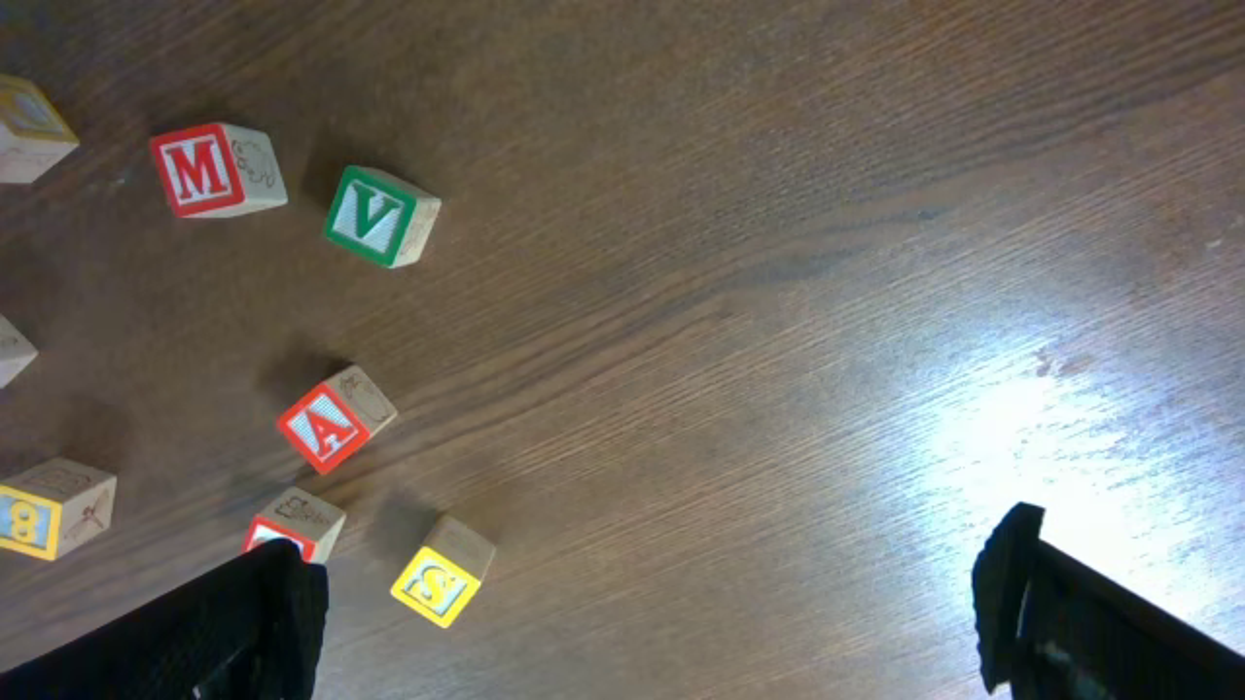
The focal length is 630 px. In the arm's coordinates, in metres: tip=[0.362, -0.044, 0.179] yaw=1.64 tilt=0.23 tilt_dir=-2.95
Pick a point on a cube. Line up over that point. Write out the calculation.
Cube: at (59, 496)
Going straight down, the gripper lands at: (631, 341)
Gap right in the picture ~ -0.251 m
Gap up in the picture ~ -0.069 m
Picture right, in the arm's axes = (cos(yaw), sin(yaw)) = (cos(1.64), sin(1.64)) = (-0.069, 0.998)
Picture up, in the arm's axes = (-sin(yaw), cos(yaw)) = (-0.998, -0.069)
Move = gap right * picture right + gap up * picture up = -0.251 * (-0.069, 0.998) + (-0.069) * (-0.998, -0.069) = (0.086, -0.246) m
Target = tip + move = (0.362, -0.044) + (0.086, -0.246) = (0.448, -0.290) m
Distance to move = sqrt(0.086**2 + (-0.246)**2) = 0.261 m
Already lined up (within 0.02 m)? 0.261 >= 0.02, so no
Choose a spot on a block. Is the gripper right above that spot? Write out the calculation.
Block: at (382, 214)
Going straight down, the gripper lands at: (631, 341)
Gap right in the picture ~ -0.095 m
Gap up in the picture ~ 0.054 m
Picture right, in the arm's axes = (cos(yaw), sin(yaw)) = (cos(1.64), sin(1.64)) = (-0.069, 0.998)
Picture up, in the arm's axes = (-sin(yaw), cos(yaw)) = (-0.998, -0.069)
Move = gap right * picture right + gap up * picture up = -0.095 * (-0.069, 0.998) + 0.054 * (-0.998, -0.069) = (-0.047, -0.099) m
Target = tip + move = (0.362, -0.044) + (-0.047, -0.099) = (0.315, -0.143) m
Distance to move = sqrt((-0.047)**2 + (-0.099)**2) = 0.110 m
Lined up (within 0.02 m)? 0.110 >= 0.02, so no
